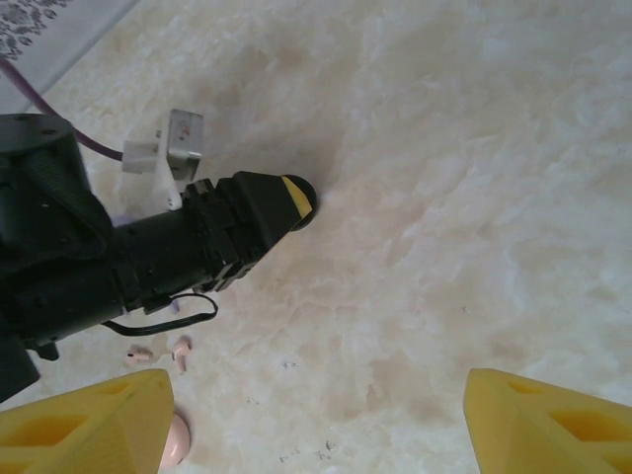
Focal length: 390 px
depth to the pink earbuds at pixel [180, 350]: 0.387 meters
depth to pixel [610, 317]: 0.235 meters
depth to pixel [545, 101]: 0.267 meters
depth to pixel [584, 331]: 0.241 meters
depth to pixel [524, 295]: 0.258 meters
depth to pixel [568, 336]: 0.244 meters
